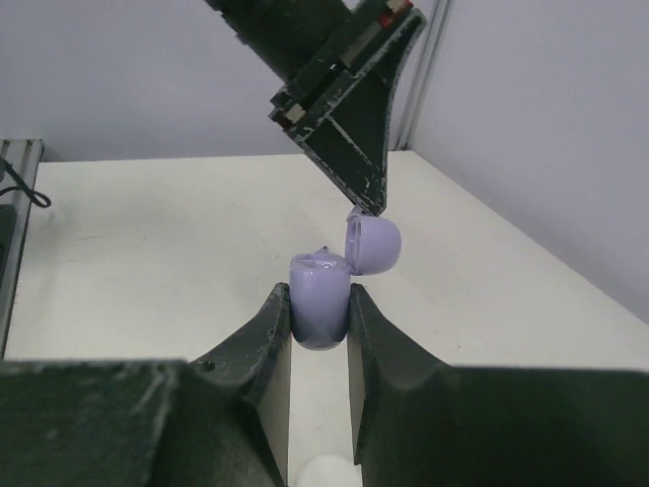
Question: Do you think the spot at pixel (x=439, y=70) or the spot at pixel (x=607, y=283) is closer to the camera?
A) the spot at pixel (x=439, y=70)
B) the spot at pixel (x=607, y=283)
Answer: B

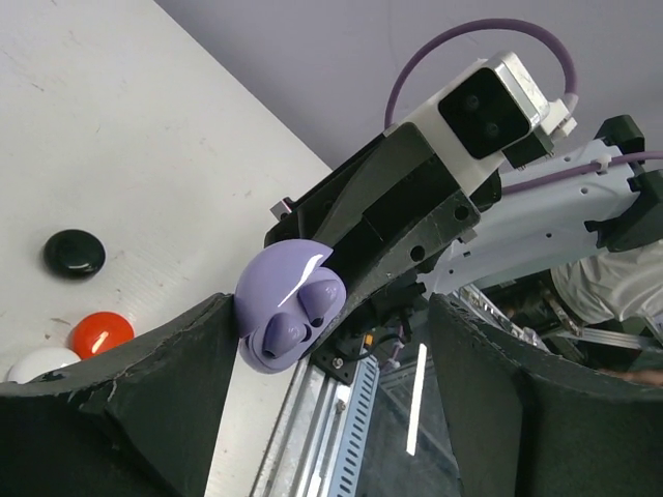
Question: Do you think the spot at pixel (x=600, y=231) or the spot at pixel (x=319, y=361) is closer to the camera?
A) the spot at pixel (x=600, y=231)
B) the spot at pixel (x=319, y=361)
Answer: A

